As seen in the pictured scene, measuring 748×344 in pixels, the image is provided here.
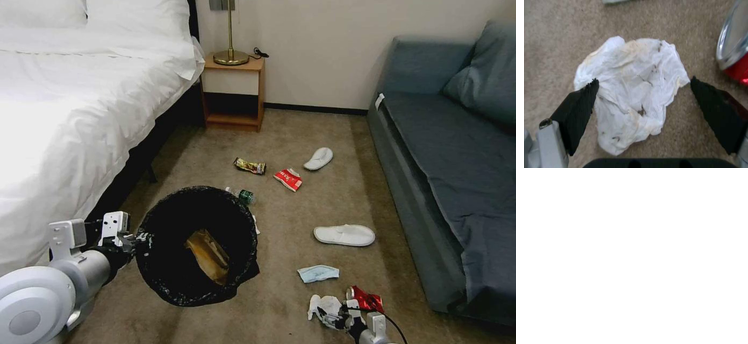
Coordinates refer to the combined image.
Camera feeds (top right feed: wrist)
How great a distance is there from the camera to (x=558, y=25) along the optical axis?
16.6 centimetres

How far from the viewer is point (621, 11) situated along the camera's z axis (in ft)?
0.50

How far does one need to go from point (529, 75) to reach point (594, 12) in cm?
10.9

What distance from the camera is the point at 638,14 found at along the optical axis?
0.15 meters

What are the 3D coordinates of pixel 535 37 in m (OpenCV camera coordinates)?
(-0.150, -0.052, 0.167)

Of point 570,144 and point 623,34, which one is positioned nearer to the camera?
point 570,144

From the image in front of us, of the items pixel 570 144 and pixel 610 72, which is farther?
pixel 610 72

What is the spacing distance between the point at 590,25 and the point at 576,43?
0.087ft

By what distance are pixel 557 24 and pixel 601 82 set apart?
0.358 feet

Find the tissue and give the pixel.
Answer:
(633, 93)

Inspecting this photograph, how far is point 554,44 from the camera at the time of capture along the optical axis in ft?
0.52

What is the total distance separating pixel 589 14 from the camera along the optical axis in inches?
6.33

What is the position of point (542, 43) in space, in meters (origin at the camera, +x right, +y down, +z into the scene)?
(-0.136, -0.044, 0.162)

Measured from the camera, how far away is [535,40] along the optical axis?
0.17m

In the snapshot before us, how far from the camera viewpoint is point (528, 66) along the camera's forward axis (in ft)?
0.51

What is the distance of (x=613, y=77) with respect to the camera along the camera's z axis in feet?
0.42

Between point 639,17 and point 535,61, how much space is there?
0.15m
